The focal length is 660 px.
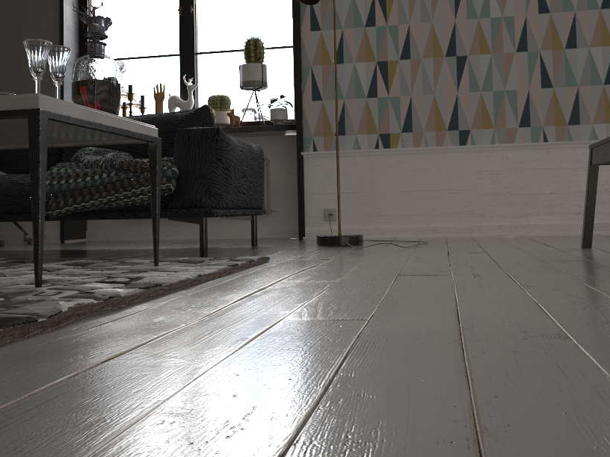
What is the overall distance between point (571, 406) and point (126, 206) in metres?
2.56

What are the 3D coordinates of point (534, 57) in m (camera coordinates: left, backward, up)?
(-1.48, -4.19, 1.10)

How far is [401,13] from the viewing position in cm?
435

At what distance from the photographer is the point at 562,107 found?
4167mm

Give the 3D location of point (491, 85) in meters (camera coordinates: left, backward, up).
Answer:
(-1.22, -4.25, 0.93)

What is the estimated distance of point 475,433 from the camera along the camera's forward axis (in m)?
0.60

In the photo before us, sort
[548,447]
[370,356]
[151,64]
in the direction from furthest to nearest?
[151,64] → [370,356] → [548,447]

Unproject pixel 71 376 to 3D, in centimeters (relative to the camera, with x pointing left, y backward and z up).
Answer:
(29, -83, -18)

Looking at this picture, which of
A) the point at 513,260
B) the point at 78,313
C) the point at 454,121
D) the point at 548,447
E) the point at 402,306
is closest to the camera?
the point at 548,447

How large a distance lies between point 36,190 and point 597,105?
3.60 metres

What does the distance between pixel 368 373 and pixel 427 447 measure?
259 millimetres

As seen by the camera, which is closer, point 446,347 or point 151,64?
point 446,347

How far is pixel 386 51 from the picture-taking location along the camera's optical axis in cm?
438

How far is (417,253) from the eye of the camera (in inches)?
113

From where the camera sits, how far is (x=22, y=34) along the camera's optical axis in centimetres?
492

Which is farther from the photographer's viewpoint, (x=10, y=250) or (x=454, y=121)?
(x=454, y=121)

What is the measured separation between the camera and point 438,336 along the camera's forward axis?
3.41ft

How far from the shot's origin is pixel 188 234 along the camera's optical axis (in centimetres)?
499

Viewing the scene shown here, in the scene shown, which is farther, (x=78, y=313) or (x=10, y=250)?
(x=10, y=250)

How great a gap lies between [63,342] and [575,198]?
377 cm

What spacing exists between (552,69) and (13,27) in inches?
154

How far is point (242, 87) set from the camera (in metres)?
4.57

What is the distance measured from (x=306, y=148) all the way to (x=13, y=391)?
12.6ft
